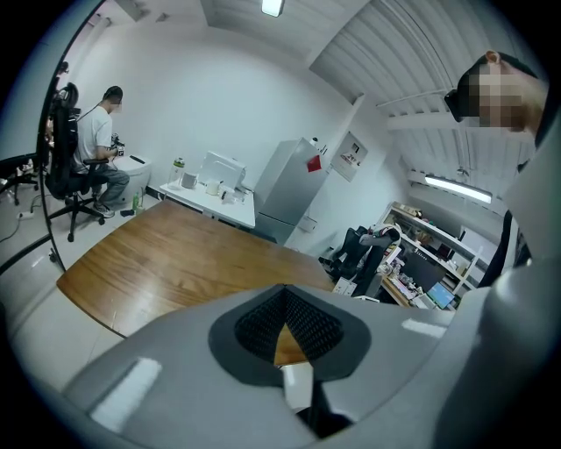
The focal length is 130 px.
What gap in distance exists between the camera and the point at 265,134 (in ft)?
4.963

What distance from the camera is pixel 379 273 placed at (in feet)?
3.271

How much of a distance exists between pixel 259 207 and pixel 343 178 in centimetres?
134.0

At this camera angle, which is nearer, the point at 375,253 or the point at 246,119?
the point at 375,253

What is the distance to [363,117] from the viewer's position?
1482 millimetres

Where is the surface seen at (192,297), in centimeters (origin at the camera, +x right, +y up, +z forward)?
(-23.3, -19.6, 28.2)

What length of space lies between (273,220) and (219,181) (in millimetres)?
697

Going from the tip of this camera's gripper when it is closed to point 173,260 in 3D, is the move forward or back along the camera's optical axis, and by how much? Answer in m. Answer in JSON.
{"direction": "forward", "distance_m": 0.224}

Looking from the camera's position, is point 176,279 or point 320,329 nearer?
point 320,329

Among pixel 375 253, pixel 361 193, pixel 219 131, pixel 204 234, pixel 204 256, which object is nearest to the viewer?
pixel 204 256

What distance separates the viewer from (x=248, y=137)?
1485 millimetres

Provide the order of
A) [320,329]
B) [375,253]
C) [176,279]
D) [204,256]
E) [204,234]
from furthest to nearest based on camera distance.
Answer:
[375,253], [204,234], [204,256], [176,279], [320,329]

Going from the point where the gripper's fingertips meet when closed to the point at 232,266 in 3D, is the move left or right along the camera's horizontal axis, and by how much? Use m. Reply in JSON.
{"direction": "left", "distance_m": 0.189}

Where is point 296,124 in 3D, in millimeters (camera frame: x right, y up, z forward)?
(204, 1325, 1527)

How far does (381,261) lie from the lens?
3.396 feet

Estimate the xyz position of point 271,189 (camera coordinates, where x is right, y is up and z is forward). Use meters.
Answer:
(-0.098, 0.322, 1.258)

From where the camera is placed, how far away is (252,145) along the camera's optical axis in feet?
5.040

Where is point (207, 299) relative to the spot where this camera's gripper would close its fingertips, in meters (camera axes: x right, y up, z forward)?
(-0.209, -0.155, 0.194)

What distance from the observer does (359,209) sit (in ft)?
7.115

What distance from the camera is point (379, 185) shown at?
2.081 meters

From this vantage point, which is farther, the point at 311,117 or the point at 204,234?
the point at 311,117

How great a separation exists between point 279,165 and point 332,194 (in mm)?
1002

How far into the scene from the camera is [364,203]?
2.144 metres

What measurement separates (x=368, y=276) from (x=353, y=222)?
1386mm

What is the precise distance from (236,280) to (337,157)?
192.7 centimetres

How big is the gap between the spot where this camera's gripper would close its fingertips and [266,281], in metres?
0.418

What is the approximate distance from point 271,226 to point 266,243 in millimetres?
717
